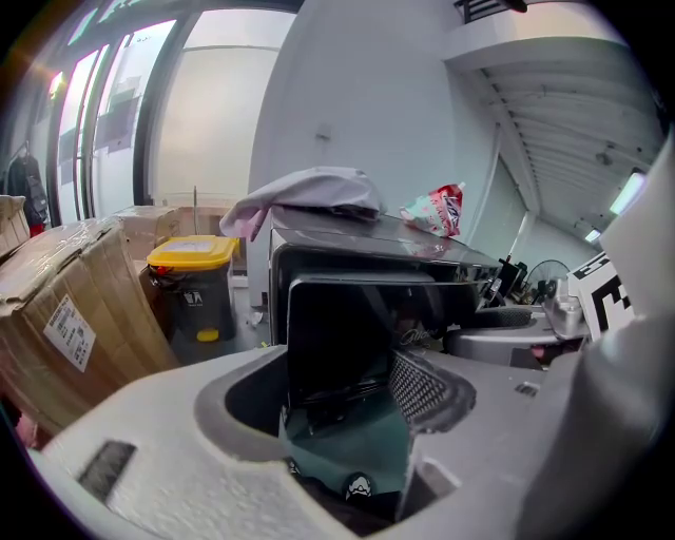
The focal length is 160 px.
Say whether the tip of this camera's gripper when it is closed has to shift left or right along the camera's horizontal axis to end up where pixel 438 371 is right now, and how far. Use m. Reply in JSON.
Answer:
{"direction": "right", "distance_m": 0.043}

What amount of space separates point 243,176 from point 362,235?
123.0 centimetres

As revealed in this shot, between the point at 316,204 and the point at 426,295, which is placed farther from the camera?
the point at 316,204

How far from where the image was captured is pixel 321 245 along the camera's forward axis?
11.9 cm

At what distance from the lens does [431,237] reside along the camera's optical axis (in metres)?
0.34

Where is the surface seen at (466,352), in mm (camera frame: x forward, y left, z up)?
(105, -113, -73)

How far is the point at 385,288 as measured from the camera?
0.10 metres

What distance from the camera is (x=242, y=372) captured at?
0.06m

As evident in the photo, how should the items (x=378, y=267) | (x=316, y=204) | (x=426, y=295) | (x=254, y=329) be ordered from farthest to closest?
(x=254, y=329) → (x=316, y=204) → (x=378, y=267) → (x=426, y=295)

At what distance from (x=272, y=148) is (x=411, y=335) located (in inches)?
39.17

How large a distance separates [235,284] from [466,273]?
1449 millimetres

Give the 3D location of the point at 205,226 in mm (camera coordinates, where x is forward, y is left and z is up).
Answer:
(1114, 1133, 367)

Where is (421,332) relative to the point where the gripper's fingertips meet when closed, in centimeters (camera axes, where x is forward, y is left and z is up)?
(1.2, -6.5, -0.2)

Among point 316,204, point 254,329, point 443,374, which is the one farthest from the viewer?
point 254,329

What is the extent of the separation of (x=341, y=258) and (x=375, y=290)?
42 mm

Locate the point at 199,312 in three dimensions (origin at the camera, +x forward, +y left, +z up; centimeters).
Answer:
(63.1, 68.1, -22.0)

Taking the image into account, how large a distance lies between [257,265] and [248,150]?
819mm

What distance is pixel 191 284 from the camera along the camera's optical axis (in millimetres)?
545

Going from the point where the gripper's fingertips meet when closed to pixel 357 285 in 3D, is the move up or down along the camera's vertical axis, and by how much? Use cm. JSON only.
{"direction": "up", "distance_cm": 4.3}

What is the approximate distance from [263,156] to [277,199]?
727mm

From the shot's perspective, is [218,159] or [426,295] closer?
[426,295]

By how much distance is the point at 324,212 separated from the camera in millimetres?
266

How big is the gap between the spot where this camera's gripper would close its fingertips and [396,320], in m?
0.04

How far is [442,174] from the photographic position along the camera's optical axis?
112.7cm

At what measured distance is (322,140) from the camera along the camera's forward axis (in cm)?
76.1

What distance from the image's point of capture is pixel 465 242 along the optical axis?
1710mm

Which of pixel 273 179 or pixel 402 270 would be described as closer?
pixel 402 270
